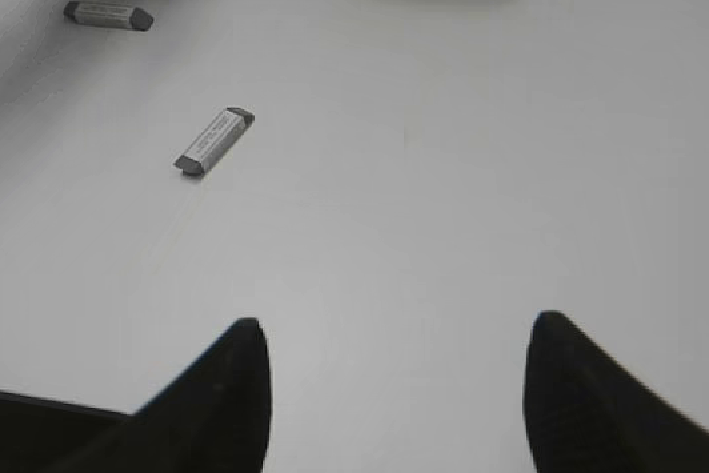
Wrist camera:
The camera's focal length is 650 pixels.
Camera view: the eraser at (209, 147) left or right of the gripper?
left
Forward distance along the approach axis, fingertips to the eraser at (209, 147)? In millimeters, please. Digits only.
310
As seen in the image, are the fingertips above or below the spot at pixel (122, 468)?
above
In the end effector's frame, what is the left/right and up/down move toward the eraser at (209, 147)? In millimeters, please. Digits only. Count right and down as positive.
-117, 53
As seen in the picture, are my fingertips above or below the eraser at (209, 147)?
below
